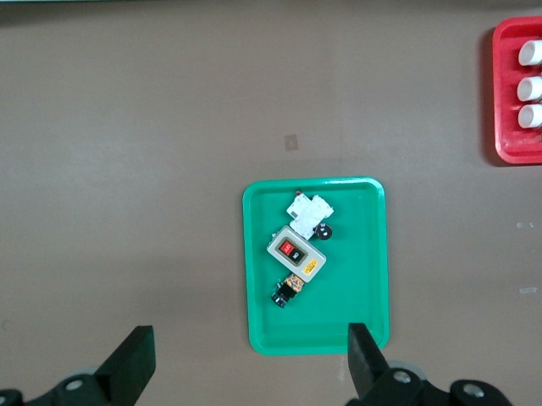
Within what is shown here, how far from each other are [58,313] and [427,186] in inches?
30.41

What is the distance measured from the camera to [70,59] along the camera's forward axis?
0.636 meters

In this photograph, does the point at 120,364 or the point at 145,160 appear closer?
the point at 120,364

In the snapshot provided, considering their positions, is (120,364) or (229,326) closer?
(120,364)

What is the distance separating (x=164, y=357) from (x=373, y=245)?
46.9cm

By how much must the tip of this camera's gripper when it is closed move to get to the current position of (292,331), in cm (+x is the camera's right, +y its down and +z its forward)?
(4.7, 18.2, 47.8)

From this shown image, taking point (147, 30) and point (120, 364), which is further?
point (147, 30)

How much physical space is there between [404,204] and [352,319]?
0.245m

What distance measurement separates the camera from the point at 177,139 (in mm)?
636

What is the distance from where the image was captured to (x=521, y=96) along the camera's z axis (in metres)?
0.603

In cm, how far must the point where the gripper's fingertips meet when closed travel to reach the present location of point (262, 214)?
47.2

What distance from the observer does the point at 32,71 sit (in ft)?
2.097

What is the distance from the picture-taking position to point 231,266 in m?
0.643

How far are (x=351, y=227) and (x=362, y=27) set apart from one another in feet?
1.248

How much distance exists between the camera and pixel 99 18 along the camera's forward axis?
0.631 meters

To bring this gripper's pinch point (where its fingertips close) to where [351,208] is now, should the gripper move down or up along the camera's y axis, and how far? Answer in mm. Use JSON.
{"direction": "up", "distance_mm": 59}

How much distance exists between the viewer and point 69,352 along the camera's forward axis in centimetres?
65.9

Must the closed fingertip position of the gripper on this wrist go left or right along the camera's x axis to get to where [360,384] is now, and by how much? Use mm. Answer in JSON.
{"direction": "right", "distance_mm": 44}

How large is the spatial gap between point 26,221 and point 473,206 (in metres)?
0.881

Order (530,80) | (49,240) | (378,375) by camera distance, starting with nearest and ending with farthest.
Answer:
1. (378,375)
2. (530,80)
3. (49,240)

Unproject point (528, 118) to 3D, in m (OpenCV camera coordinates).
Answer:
(0.465, -0.161, 0.595)

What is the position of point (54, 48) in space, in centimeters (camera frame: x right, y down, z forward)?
(-42.8, -30.9, 63.6)

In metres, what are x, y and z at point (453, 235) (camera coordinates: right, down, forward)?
(0.347, 0.056, 0.630)

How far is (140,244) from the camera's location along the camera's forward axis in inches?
25.44

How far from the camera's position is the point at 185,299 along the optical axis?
2.126ft

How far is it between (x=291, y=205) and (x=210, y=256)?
0.624ft

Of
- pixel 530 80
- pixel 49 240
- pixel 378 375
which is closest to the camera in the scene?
pixel 378 375
